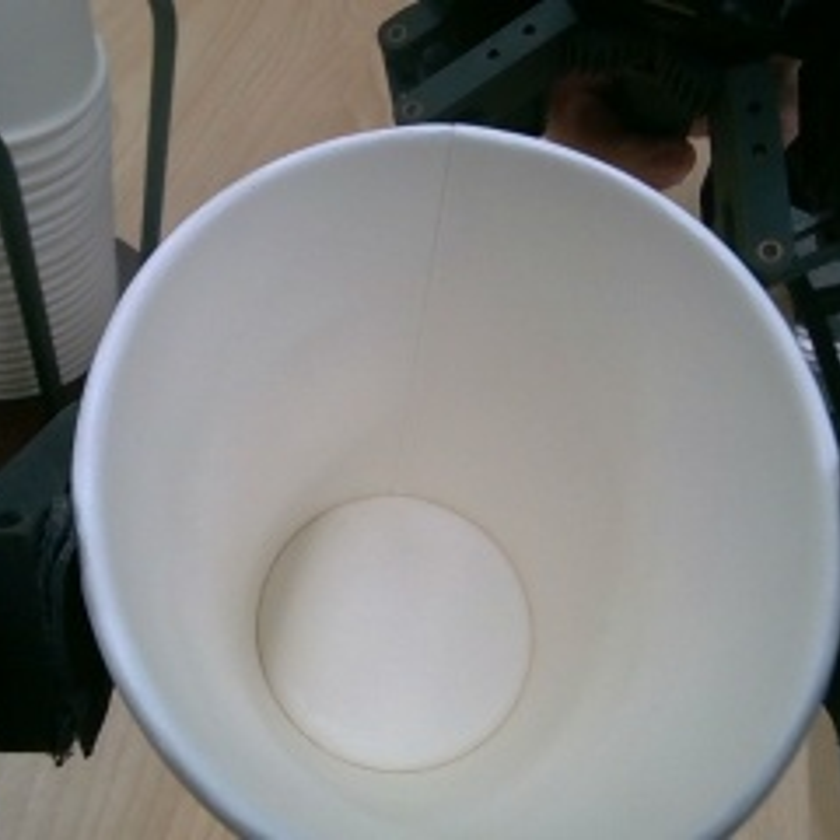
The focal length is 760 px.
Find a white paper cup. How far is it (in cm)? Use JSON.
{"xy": [456, 512], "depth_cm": 13.4}
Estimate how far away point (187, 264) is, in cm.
7.7
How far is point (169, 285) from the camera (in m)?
0.075
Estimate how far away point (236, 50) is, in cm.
41.0
